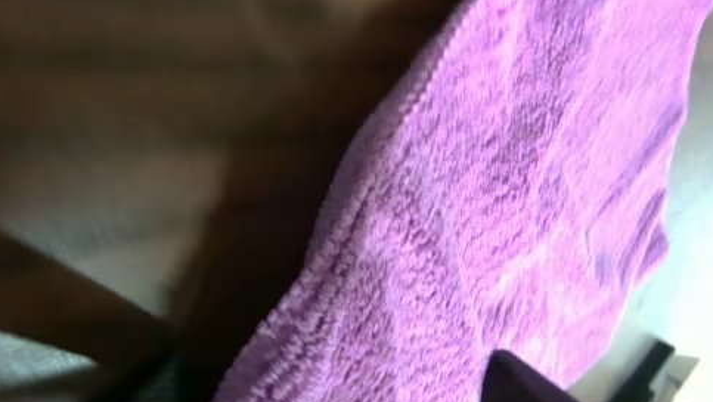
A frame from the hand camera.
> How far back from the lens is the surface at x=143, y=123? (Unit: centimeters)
7.6
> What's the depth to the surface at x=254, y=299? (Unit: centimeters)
10.7
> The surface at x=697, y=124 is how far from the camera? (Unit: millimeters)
362
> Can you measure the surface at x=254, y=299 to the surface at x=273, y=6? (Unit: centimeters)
6.1
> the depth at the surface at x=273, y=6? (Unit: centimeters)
8.5
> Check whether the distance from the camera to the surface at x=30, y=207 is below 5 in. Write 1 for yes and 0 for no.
1
